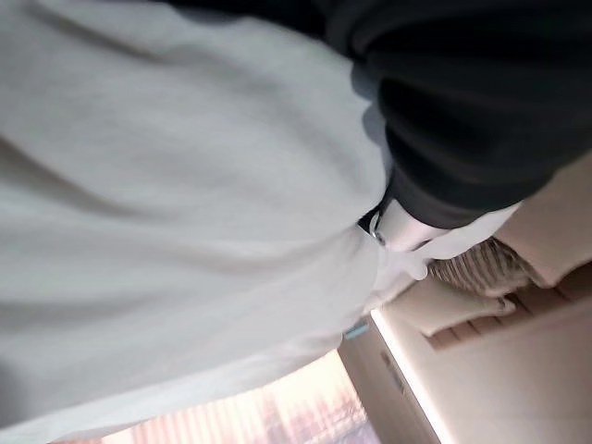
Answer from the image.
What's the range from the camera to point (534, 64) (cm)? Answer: ~7.9cm
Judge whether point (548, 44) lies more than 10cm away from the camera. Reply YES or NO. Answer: NO
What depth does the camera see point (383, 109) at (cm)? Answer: ~9.9cm
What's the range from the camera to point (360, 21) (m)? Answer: ~0.082m
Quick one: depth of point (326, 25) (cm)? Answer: ~9.0cm
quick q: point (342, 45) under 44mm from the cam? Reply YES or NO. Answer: NO
